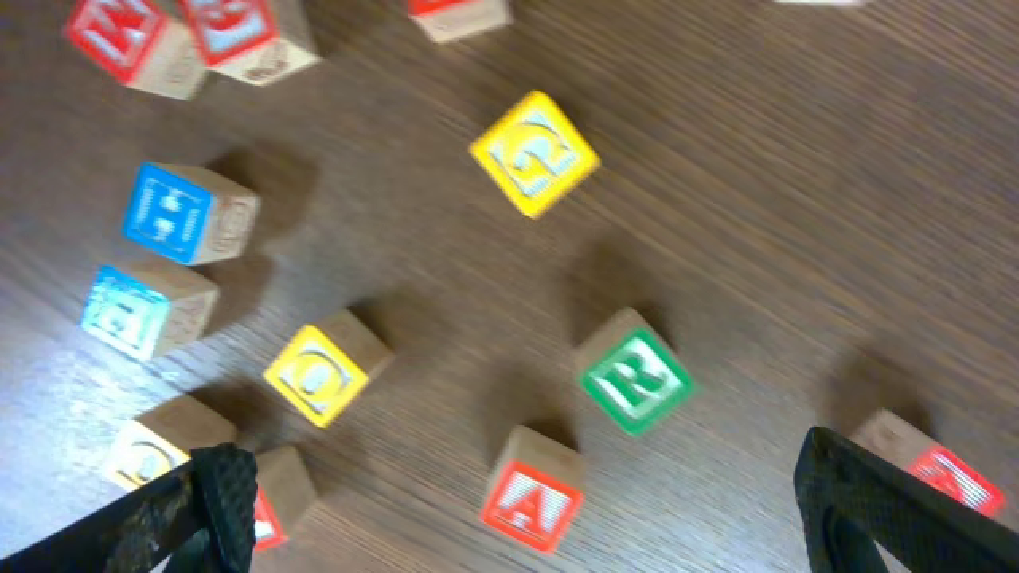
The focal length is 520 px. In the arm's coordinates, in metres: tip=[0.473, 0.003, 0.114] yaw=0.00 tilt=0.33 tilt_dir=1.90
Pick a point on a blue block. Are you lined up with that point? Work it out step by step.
Blue block: at (171, 204)
Where the gripper would land: (538, 329)
Offset right in the picture ≈ -0.135 m
Offset up in the picture ≈ 0.049 m
Picture right, in the arm's axes = (cos(yaw), sin(yaw)) = (cos(0.00), sin(0.00)) = (1.000, 0.000)
Picture up, in the arm's axes = (-sin(yaw), cos(yaw)) = (0.000, 1.000)
Move = offset right · picture right + offset up · picture up = -0.135 · (1.000, 0.000) + 0.049 · (0.000, 1.000) = (-0.135, 0.049) m
Goal = tip + move = (0.473, 0.003) + (-0.135, 0.049) = (0.338, 0.052) m
Distance to move = √((-0.135)² + 0.049²) = 0.144 m
Lined up (within 0.02 m)? 0.144 ≥ 0.02, so no
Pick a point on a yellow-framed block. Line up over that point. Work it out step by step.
Yellow-framed block: at (535, 156)
Where the gripper would land: (538, 329)
Offset right in the picture ≈ -0.001 m
Offset up in the picture ≈ 0.066 m
Picture right, in the arm's axes = (cos(yaw), sin(yaw)) = (cos(0.00), sin(0.00)) = (1.000, 0.000)
Picture up, in the arm's axes = (-sin(yaw), cos(yaw)) = (0.000, 1.000)
Move = offset right · picture right + offset up · picture up = -0.001 · (1.000, 0.000) + 0.066 · (0.000, 1.000) = (-0.001, 0.066) m
Goal = tip + move = (0.473, 0.003) + (-0.001, 0.066) = (0.472, 0.069) m
Distance to move = √((-0.001)² + 0.066²) = 0.066 m
Lined up before the move (within 0.02 m)? 0.066 ≥ 0.02, so no
